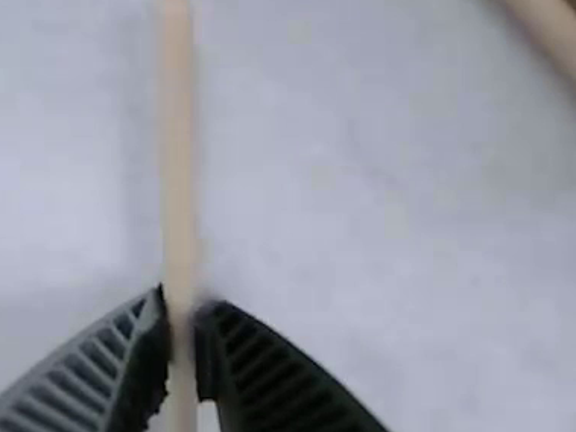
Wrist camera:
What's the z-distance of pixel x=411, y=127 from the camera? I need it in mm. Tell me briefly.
Pixel x=411, y=127 has a depth from the camera of 120 mm.
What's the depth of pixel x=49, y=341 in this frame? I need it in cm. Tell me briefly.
In this image, the depth of pixel x=49, y=341 is roughly 13.9 cm.
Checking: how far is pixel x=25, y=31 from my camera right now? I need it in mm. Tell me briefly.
Measured from the camera, pixel x=25, y=31 is 114 mm away.
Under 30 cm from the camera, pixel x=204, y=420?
Yes.
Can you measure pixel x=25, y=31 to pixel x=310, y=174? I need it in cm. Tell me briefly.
The estimated distance from pixel x=310, y=174 to pixel x=25, y=31 is 5.6 cm.
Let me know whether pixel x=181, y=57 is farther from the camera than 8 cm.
Yes.
